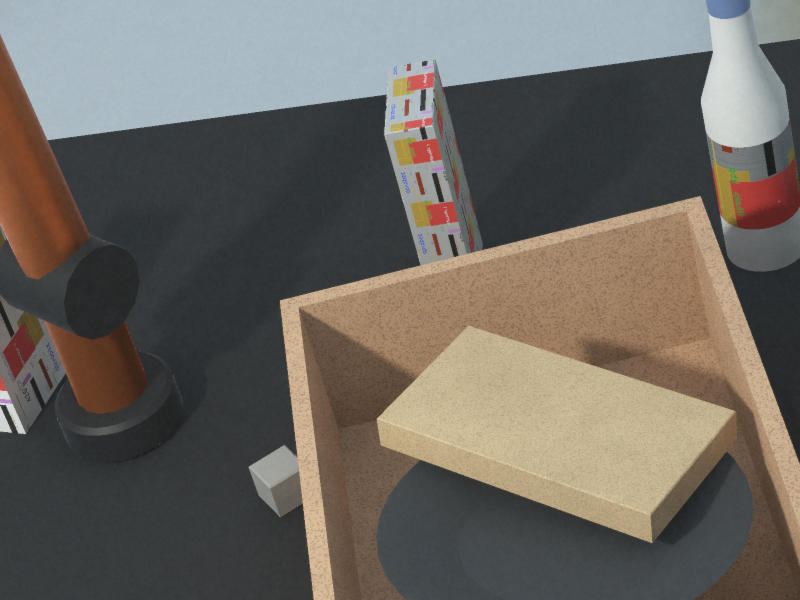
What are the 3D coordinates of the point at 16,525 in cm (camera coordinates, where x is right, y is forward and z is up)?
(-27.8, 167.5, -16.3)

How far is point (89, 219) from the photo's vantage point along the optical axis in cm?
195.3

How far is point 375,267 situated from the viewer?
181.4cm

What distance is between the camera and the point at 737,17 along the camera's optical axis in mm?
1586

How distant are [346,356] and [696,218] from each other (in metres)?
0.264

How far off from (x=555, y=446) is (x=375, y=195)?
0.499 m

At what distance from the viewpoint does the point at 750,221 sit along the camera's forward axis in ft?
5.506

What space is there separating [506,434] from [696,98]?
1.759 feet

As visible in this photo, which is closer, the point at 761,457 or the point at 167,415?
the point at 761,457

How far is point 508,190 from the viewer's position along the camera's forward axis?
185.3 centimetres

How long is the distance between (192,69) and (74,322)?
2.111 meters

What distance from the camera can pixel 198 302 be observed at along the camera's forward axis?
1830 mm

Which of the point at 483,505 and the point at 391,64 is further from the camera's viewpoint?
the point at 391,64

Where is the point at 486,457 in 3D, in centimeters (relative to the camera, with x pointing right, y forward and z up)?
(5.4, 143.7, -9.8)

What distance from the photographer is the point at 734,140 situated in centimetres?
163.4

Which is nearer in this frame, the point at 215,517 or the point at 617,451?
the point at 617,451

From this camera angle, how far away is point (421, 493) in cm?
146.6
